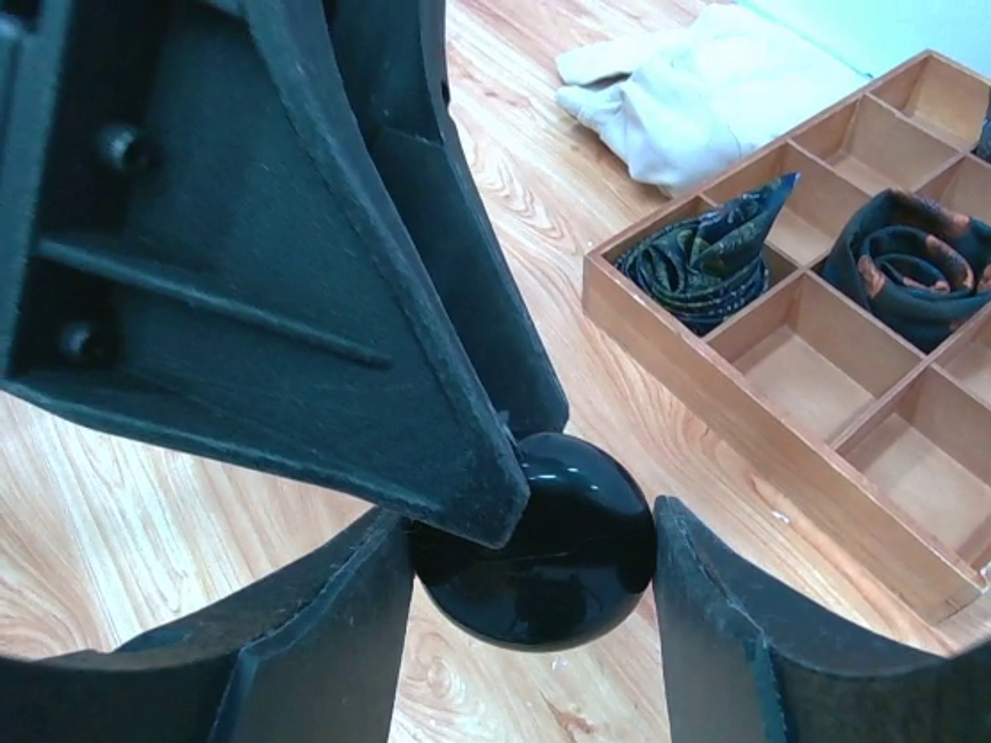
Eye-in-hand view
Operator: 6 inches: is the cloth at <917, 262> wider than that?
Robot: No
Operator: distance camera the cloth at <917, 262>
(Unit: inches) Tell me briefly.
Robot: Somewhere near 15.5 inches.
